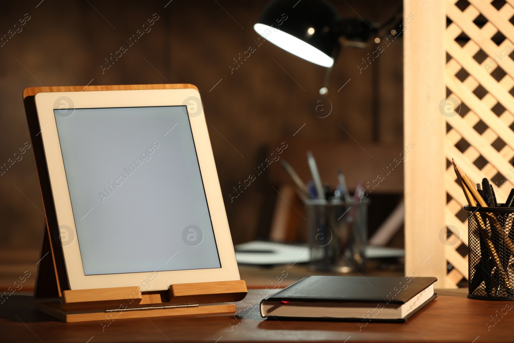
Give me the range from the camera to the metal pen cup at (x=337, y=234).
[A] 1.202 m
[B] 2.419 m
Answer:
A
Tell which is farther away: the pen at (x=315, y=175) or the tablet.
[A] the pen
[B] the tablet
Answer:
A
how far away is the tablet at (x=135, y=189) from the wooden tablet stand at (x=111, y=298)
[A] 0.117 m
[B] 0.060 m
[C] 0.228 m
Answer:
A
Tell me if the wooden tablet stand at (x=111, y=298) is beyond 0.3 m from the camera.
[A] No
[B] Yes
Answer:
B
